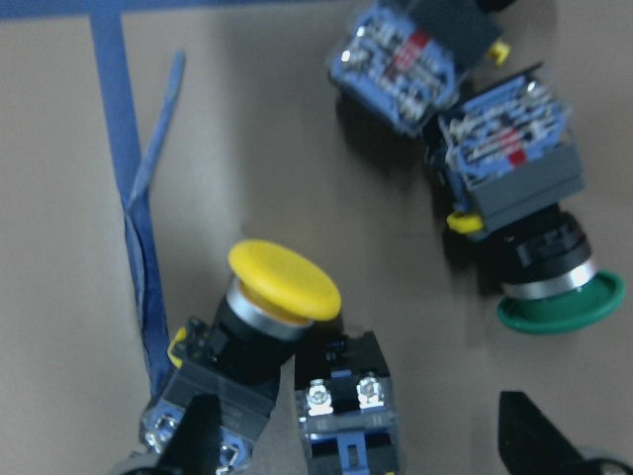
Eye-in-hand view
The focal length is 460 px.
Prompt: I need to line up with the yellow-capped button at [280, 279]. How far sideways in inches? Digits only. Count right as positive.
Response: -0.9

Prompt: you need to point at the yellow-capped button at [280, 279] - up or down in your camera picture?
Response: up

